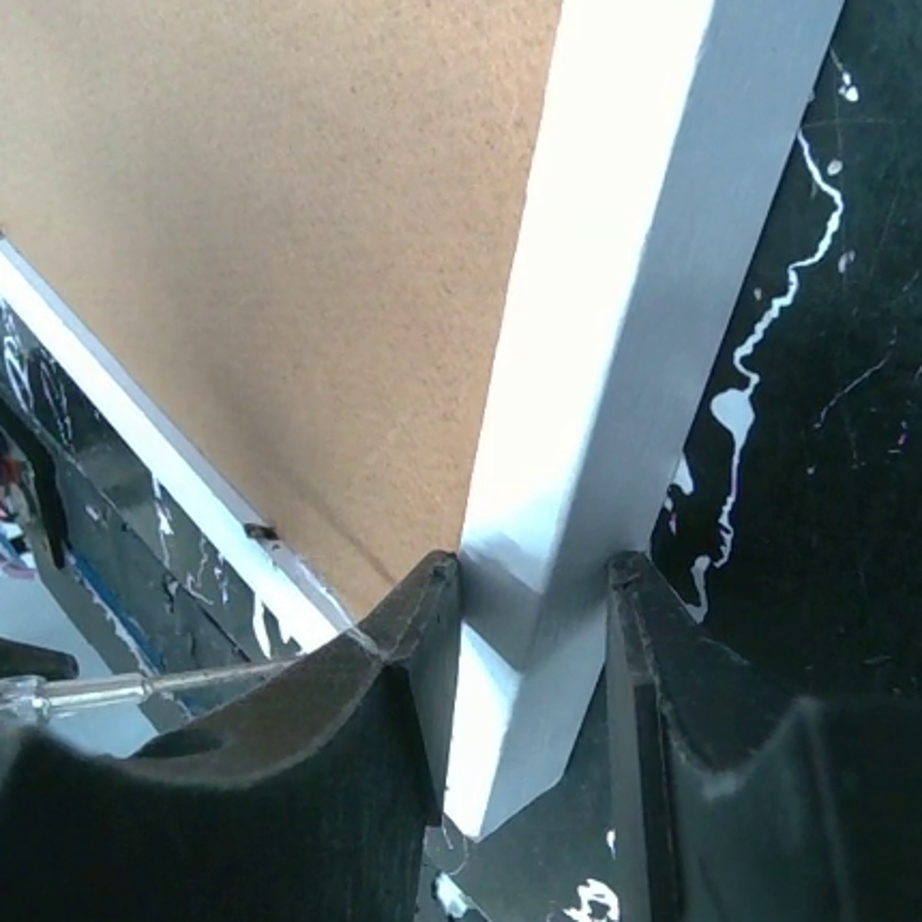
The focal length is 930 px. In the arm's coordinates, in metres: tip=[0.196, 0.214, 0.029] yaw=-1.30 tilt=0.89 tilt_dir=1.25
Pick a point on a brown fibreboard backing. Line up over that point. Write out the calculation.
Brown fibreboard backing: pixel (228, 112)
Where the gripper would land: (531, 569)
Gap right in the image ≈ -0.075 m
Gap up in the image ≈ 0.066 m
Image right, in the arm's axes = (cos(yaw), sin(yaw)) = (cos(-1.30), sin(-1.30)) = (0.267, -0.964)
Image up, in the arm's axes = (-sin(yaw), cos(yaw)) = (0.964, 0.267)
Move = gap right × image right + gap up × image up = -0.075 × (0.267, -0.964) + 0.066 × (0.964, 0.267) = (0.044, 0.090) m
Target = tip + move = (0.196, 0.214) + (0.044, 0.090) = (0.240, 0.304) m
Length of the move = √(0.044² + 0.090²) = 0.100 m
Already lined up (within 0.02 m)? 0.100 ≥ 0.02, so no
